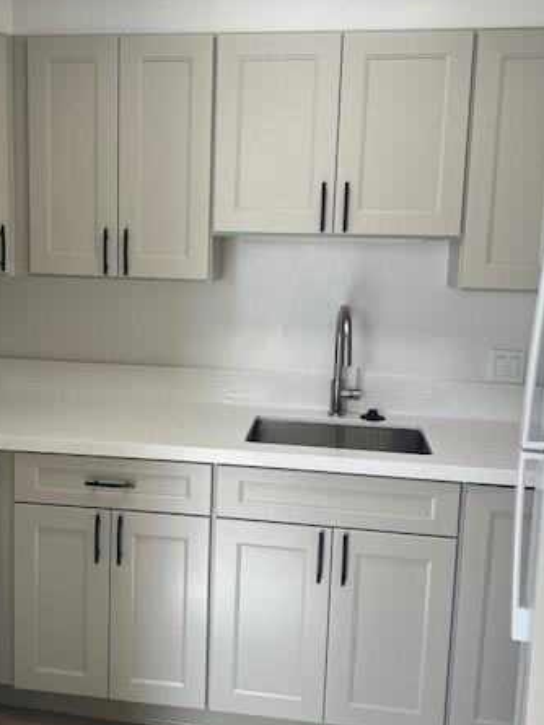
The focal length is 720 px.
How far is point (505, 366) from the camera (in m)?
2.482
